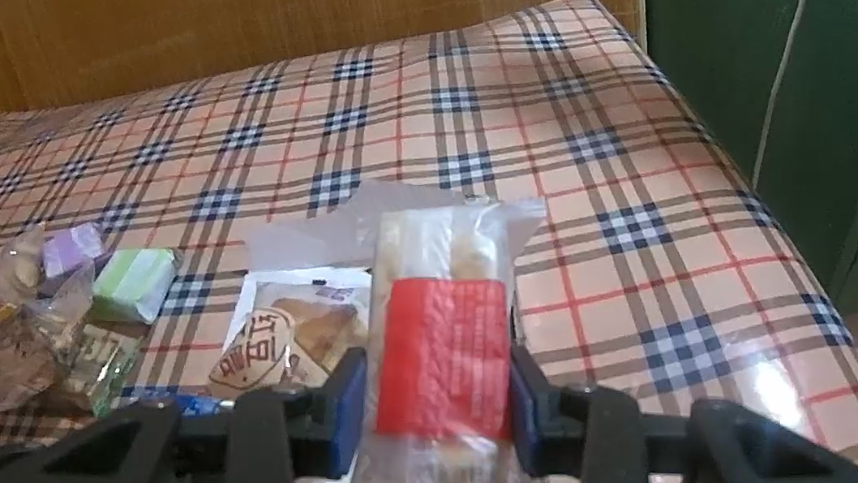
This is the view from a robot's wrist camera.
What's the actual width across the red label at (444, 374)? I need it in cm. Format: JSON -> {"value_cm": 2.5}
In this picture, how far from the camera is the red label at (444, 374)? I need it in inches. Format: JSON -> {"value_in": 4.8}
